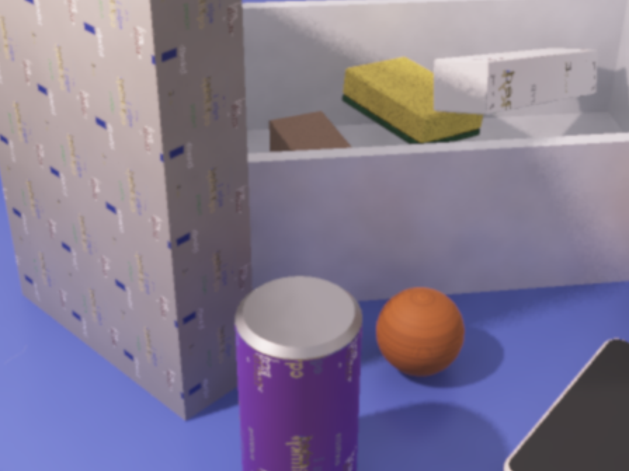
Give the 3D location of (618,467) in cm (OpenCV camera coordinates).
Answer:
(17.6, 13.5, 61.3)

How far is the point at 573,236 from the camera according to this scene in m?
0.741

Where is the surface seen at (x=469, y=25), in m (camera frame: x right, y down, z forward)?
(0.135, -0.183, 0.912)

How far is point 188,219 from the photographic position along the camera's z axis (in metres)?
0.581

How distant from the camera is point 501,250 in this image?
741mm

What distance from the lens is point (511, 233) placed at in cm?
73.3

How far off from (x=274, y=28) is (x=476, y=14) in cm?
17.6

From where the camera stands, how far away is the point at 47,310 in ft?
2.417

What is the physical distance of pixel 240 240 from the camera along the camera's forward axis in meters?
0.621

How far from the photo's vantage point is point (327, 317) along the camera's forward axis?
546mm

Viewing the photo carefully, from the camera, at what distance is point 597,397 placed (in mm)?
660
